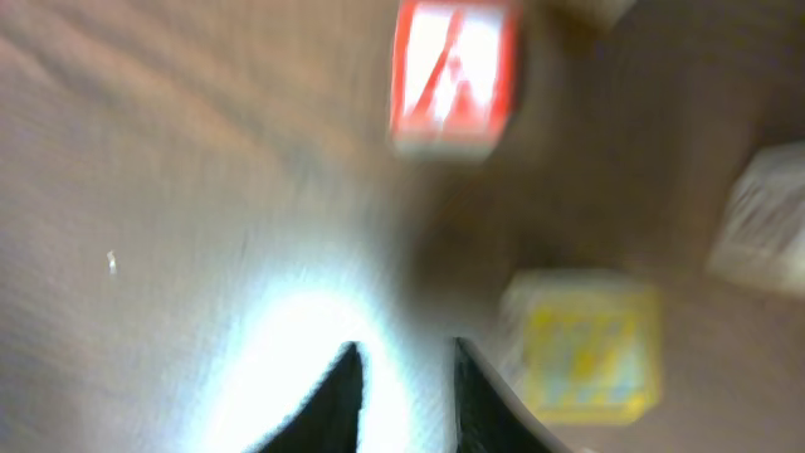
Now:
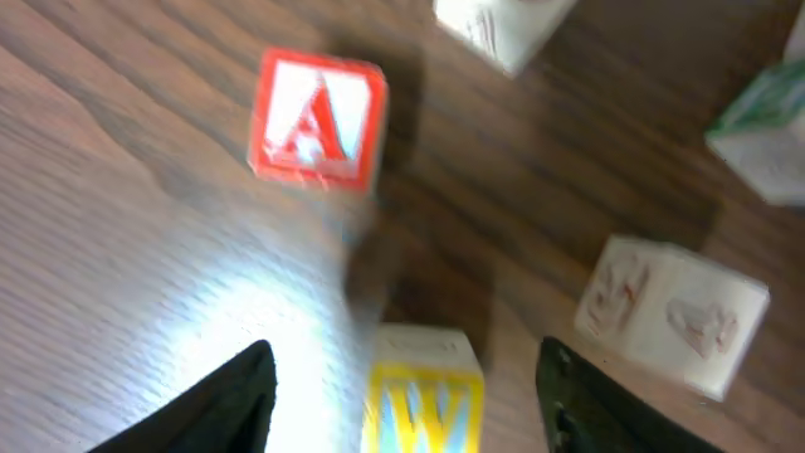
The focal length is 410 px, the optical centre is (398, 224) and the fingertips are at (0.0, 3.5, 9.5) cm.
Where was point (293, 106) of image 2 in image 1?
[430, 54]
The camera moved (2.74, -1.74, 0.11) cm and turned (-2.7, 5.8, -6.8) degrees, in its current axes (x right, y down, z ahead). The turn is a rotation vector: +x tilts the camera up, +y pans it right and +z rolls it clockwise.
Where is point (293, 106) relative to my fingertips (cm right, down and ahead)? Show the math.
Same point in image 1: (430, 54)
Lens distortion: small
Corrected for the turn = (430, 54) rotated by (2.7, -5.8, 6.8) degrees = (410, 35)
Shift in x = 410 - 293 = 117 px
Pixels from centre = 410 - 398 = 12 px
Depth = (focal length × move right - pixels from centre × move ahead) / shift = (410 × 2.74 - 12 × 0.11) / 117 = (1123.4 - 1.32) / 117 = 1122.08 / 117 = 9.6 cm
Right of the camera = (x - centre x) × depth / focal length = (293 - 398) × 9.6 / 410 = -2.5 cm
Down from the camera = (y - centre y) × depth / focal length = (106 - 224) × 9.6 / 410 = -2.8 cm
Offset = (right, down, depth) - fingertips = (-2.5, -2.8, 9.6) - (0.0, 3.5, 9.5) = (-2.5, -6.3, 0.1) cm
If I closed now, would that point be between the fingertips? no
